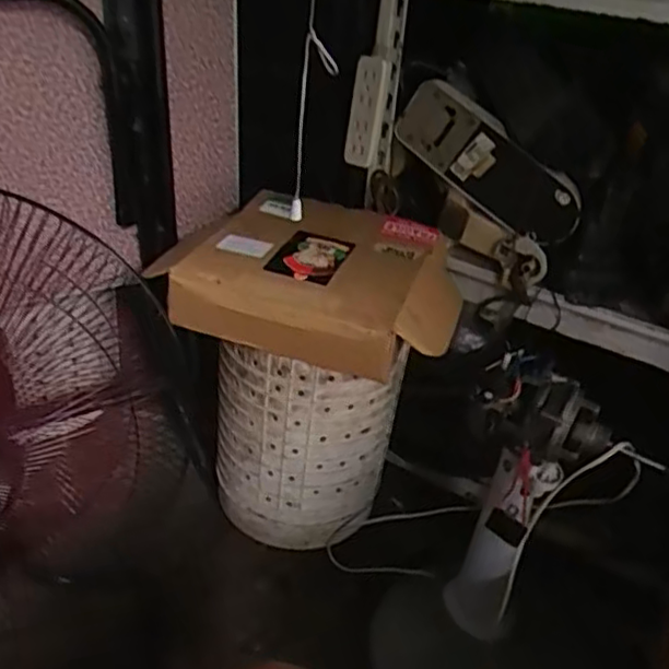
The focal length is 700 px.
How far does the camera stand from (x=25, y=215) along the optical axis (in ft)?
1.933

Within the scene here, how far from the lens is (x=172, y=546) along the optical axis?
1015mm

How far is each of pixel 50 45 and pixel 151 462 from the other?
66.4cm

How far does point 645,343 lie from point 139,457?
78.9 centimetres

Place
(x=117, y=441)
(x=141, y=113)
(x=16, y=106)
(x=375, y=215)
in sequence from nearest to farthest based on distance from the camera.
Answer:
1. (x=16, y=106)
2. (x=141, y=113)
3. (x=375, y=215)
4. (x=117, y=441)

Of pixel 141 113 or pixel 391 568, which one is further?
pixel 391 568

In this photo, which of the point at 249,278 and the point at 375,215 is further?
the point at 375,215

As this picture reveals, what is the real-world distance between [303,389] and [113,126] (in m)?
0.406

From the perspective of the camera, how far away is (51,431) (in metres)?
1.048

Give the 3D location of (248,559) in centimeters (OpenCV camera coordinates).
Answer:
(-12.6, 32.9, 102.2)

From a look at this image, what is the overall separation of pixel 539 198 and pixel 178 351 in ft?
1.870

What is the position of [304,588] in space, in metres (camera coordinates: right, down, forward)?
(-0.043, 0.365, 1.001)

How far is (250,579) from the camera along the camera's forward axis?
3.308 feet

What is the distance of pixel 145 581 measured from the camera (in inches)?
38.50

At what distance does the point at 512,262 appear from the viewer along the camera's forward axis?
92.5cm

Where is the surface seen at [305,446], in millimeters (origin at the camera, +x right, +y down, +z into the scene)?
(-37, 144, 897)

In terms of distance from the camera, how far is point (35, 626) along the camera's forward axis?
0.919 m

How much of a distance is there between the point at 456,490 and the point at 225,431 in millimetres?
409

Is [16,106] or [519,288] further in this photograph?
[519,288]

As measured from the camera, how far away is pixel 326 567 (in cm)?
101.0

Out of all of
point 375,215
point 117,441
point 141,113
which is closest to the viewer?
point 141,113

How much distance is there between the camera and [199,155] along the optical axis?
96.3cm

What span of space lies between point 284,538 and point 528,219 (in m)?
0.546
